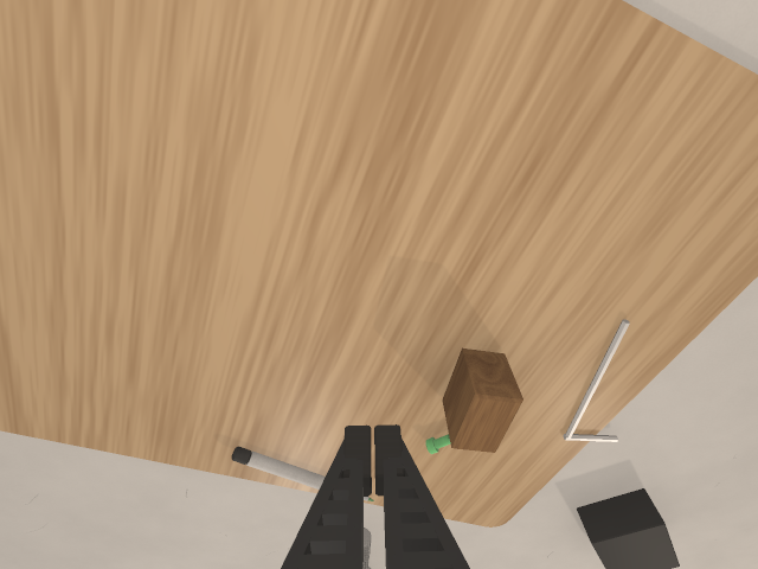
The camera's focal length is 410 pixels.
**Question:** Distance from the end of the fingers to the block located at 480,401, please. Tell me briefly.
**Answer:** About 6.2 centimeters.

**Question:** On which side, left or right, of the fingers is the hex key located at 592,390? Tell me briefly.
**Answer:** Pretty sure it's right.

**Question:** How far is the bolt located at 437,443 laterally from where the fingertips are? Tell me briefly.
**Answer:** 3.4 centimeters to the right to line up with the bolt located at 437,443.

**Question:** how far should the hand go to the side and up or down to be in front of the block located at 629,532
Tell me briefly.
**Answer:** Jog 15.0 centimeters to the right and 15.0 centimeters down.

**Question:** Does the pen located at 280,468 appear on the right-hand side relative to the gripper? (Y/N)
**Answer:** N

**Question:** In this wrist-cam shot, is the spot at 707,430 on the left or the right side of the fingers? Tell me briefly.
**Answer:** Right.

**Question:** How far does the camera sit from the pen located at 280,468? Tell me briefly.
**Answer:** Estimated at 22.3 centimeters.

